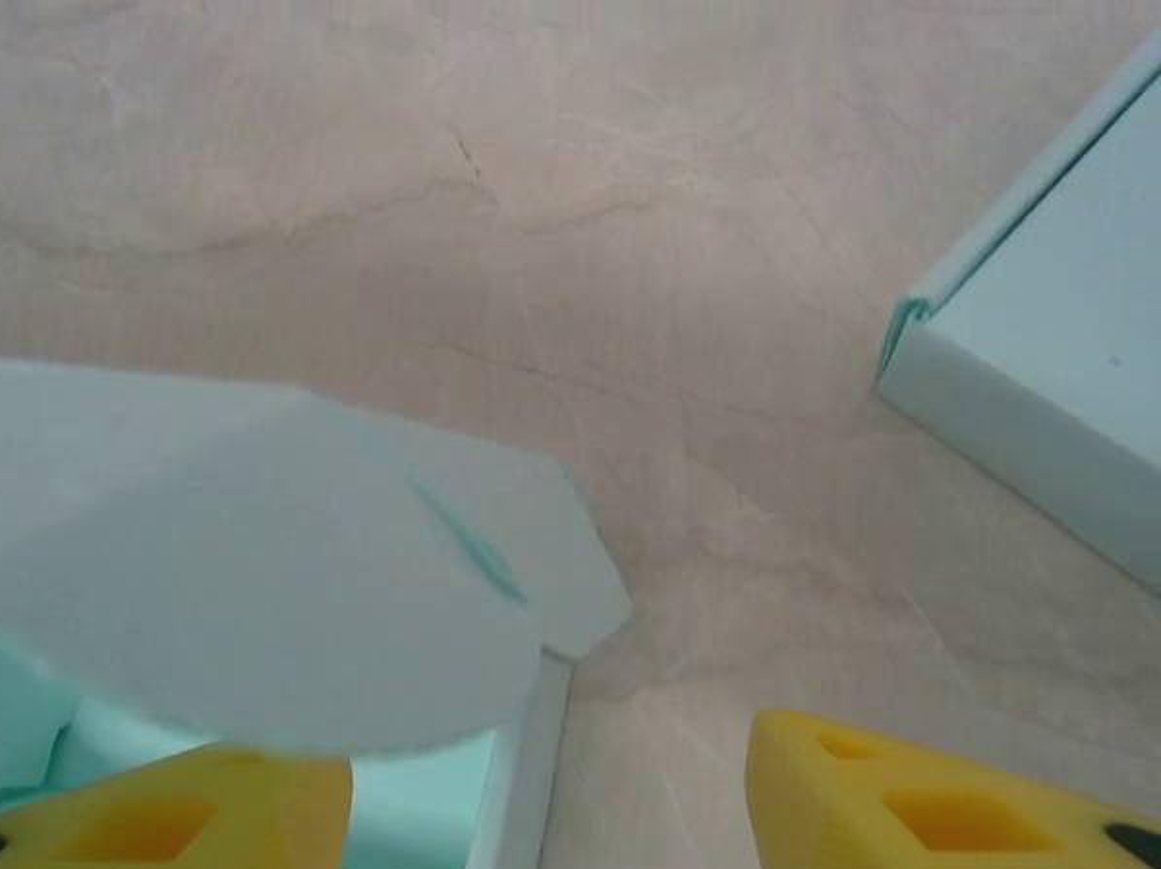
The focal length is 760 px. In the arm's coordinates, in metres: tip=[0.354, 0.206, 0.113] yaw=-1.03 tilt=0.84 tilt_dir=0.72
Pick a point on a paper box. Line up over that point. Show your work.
Paper box: at (1020, 352)
Going straight down, the gripper lands at: (625, 752)
Error right in the image ≈ 0.089 m
Error up in the image ≈ 0.076 m
Image right, in the arm's axes = (cos(yaw), sin(yaw)) = (cos(-1.03), sin(-1.03)) = (0.515, -0.857)
Image up, in the arm's axes = (-sin(yaw), cos(yaw)) = (0.857, 0.515)
Move = error right · image right + error up · image up = 0.089 · (0.515, -0.857) + 0.076 · (0.857, 0.515) = (0.111, -0.037) m
New position = tip + move = (0.354, 0.206) + (0.111, -0.037) = (0.465, 0.169) m
Distance to move = √(0.111² + (-0.037)²) = 0.117 m
Lined up before the move (within 0.02 m)? 0.117 ≥ 0.02, so no
